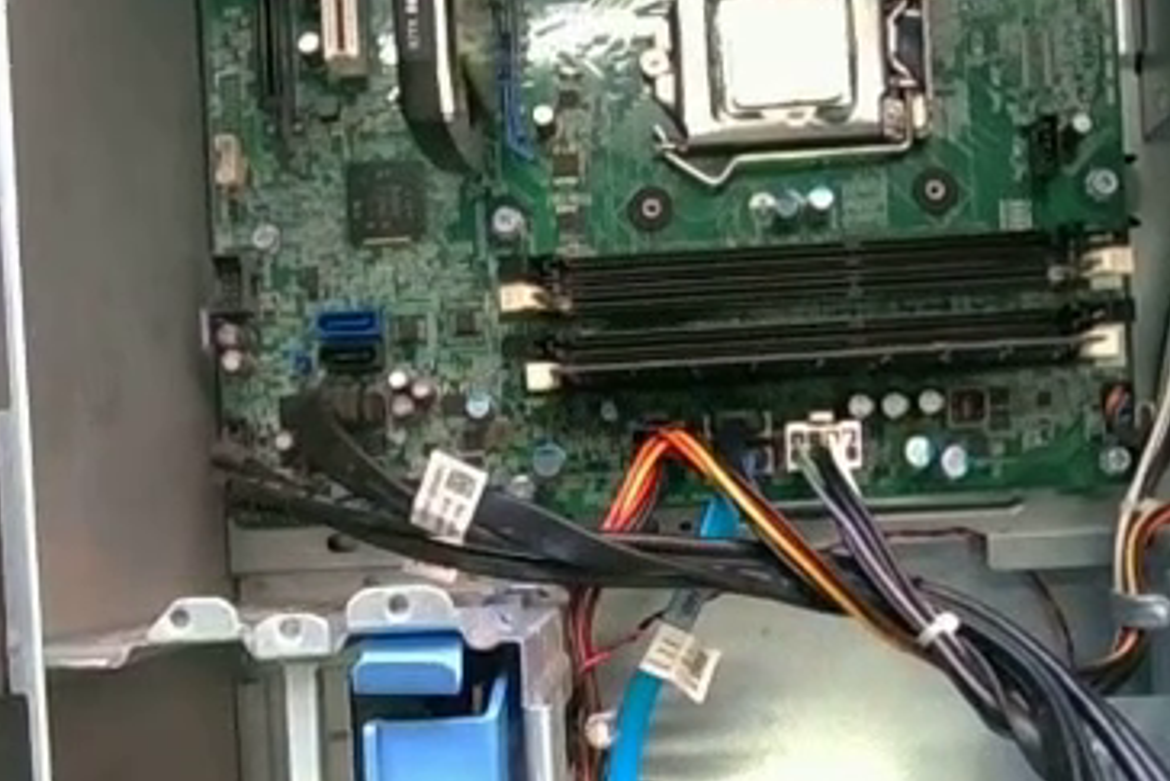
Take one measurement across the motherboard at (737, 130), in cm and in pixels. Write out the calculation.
Physical size ~ 24.4 cm
Edges: (210, 137), (1120, 125)
Size in the image = sqrt((1120 - 210)**2 + (137 - 125)**2) = 910 px
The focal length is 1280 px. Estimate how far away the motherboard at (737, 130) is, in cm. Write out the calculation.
Depth = focal length * physical size / size in the image = 1280 * 24.4 / 910 = 34.3 cm
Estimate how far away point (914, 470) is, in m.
0.337
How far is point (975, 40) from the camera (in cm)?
33.6
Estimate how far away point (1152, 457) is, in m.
0.325
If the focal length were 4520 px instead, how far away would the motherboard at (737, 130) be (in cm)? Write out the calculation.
Depth = focal length * physical size / size in the image = 4520 * 24.4 / 910 = 121.2 cm
